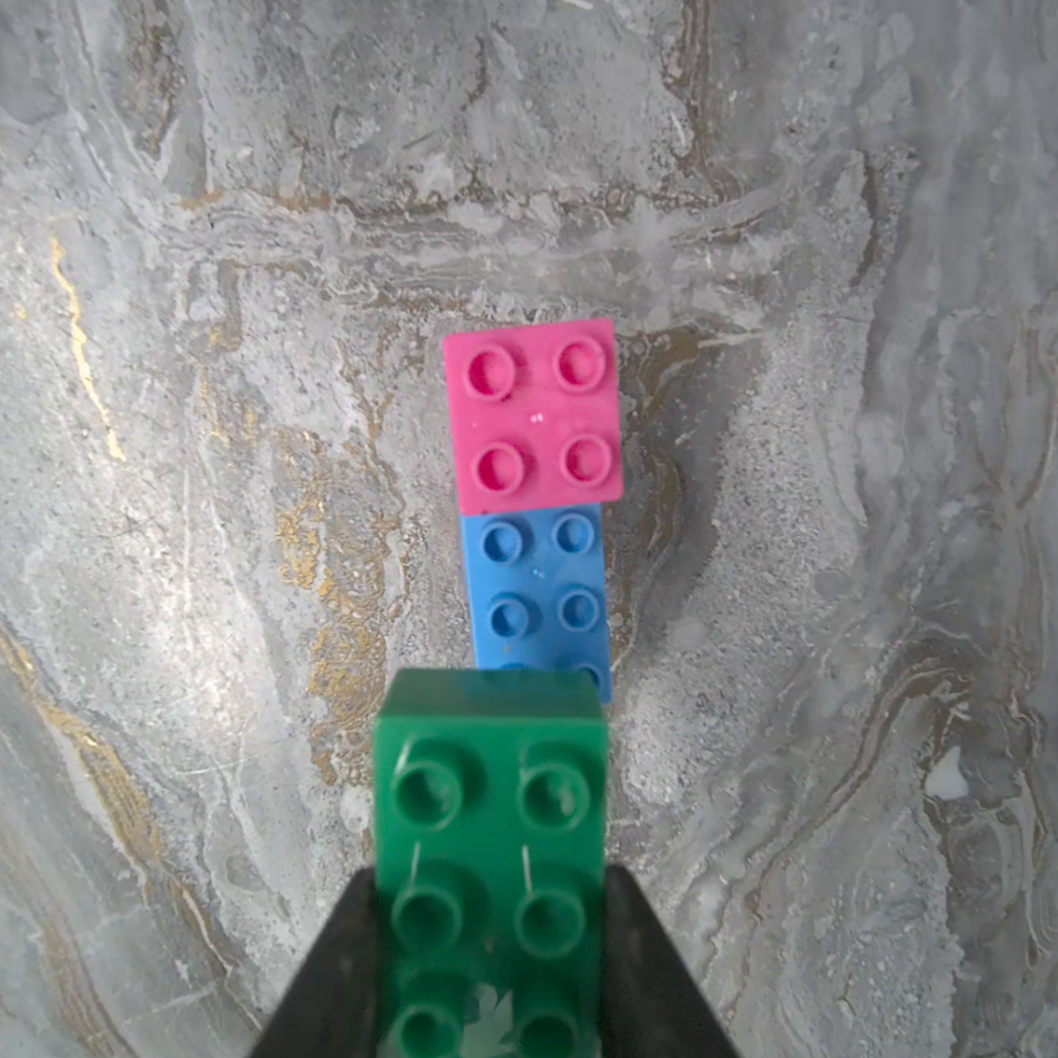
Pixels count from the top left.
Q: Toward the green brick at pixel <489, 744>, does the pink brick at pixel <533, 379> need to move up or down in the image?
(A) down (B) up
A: (A) down
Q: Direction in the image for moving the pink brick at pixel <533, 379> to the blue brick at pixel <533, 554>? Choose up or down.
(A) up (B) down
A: (B) down
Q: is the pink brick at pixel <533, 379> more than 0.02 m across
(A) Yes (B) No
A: (A) Yes
